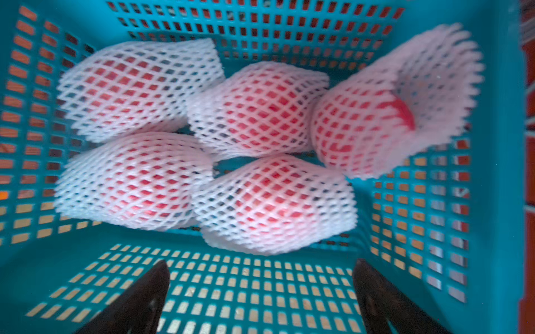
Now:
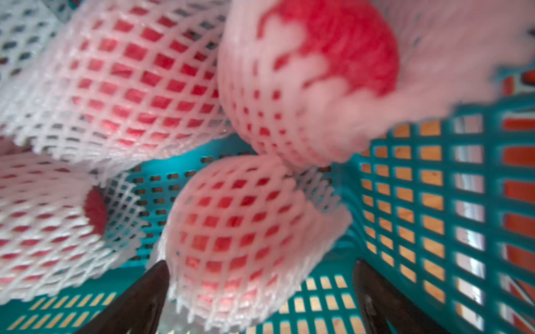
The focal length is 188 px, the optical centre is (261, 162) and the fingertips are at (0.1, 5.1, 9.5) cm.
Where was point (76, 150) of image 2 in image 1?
[217, 140]
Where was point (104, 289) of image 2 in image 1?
[168, 246]
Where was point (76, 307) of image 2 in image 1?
[150, 254]
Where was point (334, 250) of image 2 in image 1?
[343, 252]
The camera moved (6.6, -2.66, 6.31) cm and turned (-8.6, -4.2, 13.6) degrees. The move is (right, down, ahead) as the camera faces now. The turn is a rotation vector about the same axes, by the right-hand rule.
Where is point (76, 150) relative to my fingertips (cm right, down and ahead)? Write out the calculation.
Same point in image 1: (217, 140)
Lens distortion: small
Without the rotation = (217, 140) rotated by (8.6, 4.2, -13.6) degrees = (223, 121)
Parallax in x = 223 - 76 = 147 px
Pixels from centre = 223 - 261 = -38 px
Depth = (focal length * move right - pixels from centre * move ahead) / parallax = (188 * 6.6 - (-38) * 6.31) / 147 = (1240.8 - (-239.78)) / 147 = 1480.58 / 147 = 10.1 cm
Right of the camera = (x - centre x) * depth / focal length = (76 - 261) * 10.1 / 188 = -9.9 cm
Down from the camera = (y - centre y) * depth / focal length = (150 - 162) * 10.1 / 188 = -0.6 cm
Offset = (right, down, depth) - fingertips = (-9.9, -0.6, 10.1) - (0.1, 5.1, 9.5) = (-10.0, -5.7, 0.6) cm
Would closing now pinch that exact spot? no
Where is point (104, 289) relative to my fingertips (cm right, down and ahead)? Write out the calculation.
Same point in image 1: (168, 246)
Lens distortion: small
Without the rotation = (168, 246) rotated by (8.6, 4.2, -13.6) degrees = (206, 228)
Parallax in x = 206 - 104 = 102 px
Pixels from centre = 206 - 261 = -55 px
Depth = (focal length * move right - pixels from centre * move ahead) / parallax = (188 * 6.6 - (-55) * 6.31) / 102 = (1240.8 - (-347.05)) / 102 = 1587.85 / 102 = 15.6 cm
Right of the camera ≈ -13.1 cm
Down from the camera ≈ 9.8 cm
Offset = (right, down, depth) - fingertips = (-13.1, 9.8, 15.6) - (0.1, 5.1, 9.5) = (-13.2, 4.7, 6.1) cm
Would closing now pinch that exact spot? no
